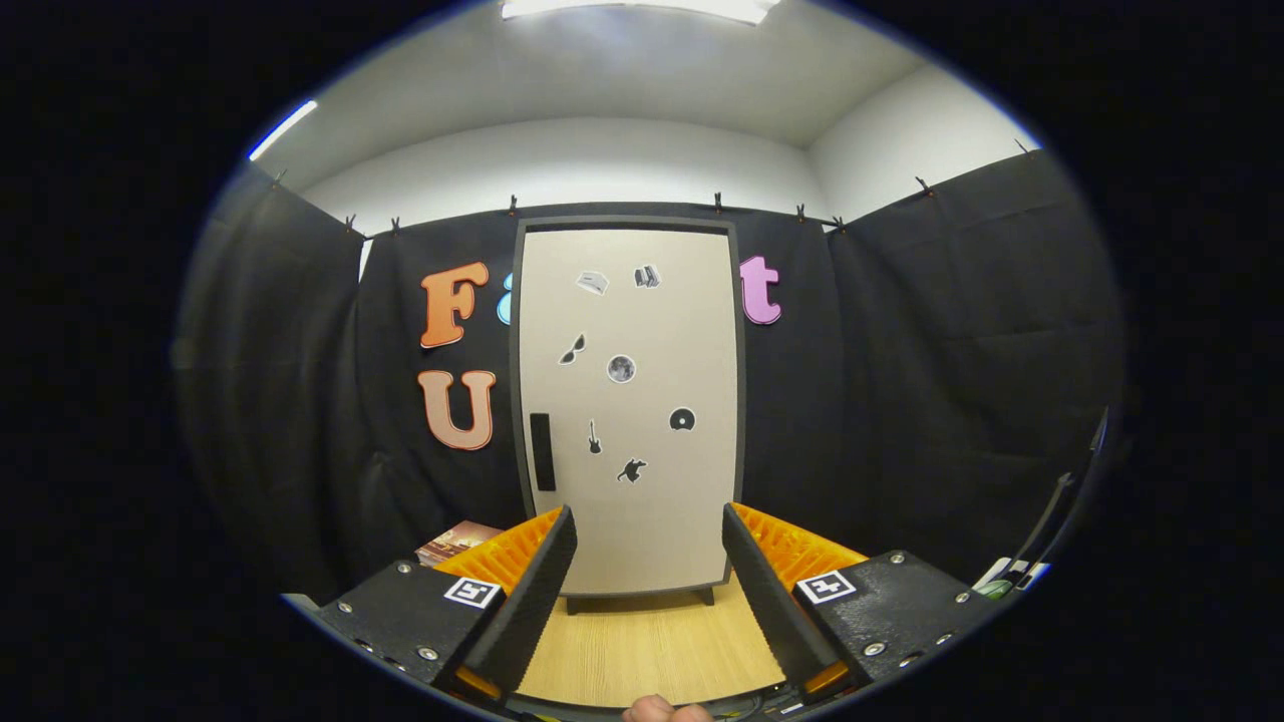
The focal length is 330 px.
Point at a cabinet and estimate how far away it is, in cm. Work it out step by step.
Pixel: (629, 401)
Edges: (518, 407), (744, 402)
Size in pixels = √((744 − 518)² + (407 − 402)²) = 226 px
Actual size ≈ 27.3 cm
Depth = focal length × actual size / size in pixels = 330 × 27.3 / 226 = 39.9 cm
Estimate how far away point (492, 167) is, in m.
1.087
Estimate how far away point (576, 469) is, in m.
0.366
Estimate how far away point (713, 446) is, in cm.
39.5
